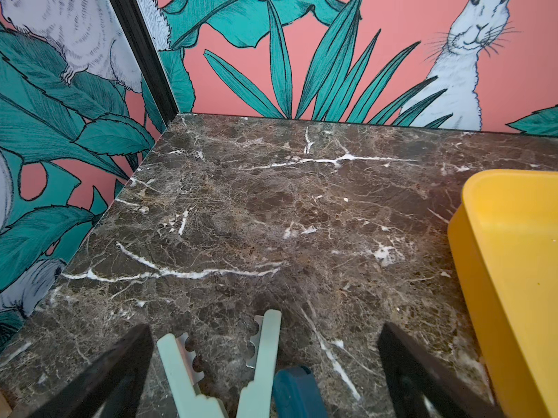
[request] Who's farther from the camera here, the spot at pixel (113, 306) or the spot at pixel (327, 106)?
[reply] The spot at pixel (327, 106) is the more distant one.
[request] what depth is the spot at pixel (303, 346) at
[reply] Roughly 0.238 meters from the viewpoint.
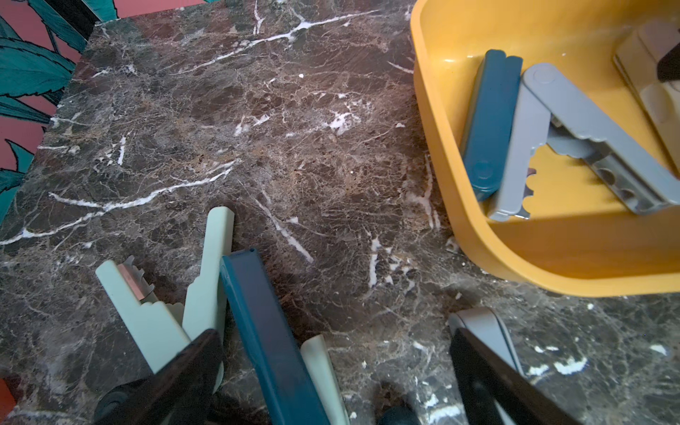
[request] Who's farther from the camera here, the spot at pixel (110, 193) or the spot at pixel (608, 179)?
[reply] The spot at pixel (110, 193) is the more distant one.
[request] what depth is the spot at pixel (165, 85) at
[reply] Roughly 0.319 meters from the viewpoint.
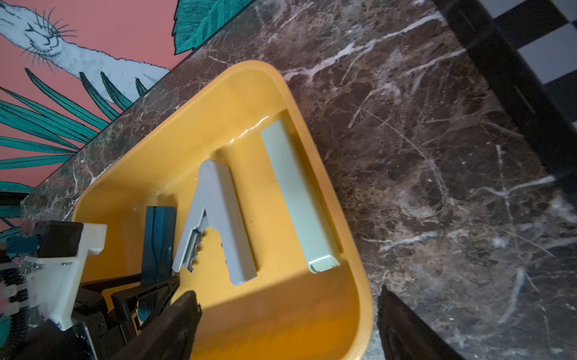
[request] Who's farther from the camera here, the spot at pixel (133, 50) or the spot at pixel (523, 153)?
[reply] The spot at pixel (133, 50) is the more distant one.
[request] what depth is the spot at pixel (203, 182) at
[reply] Roughly 0.246 meters from the viewpoint.
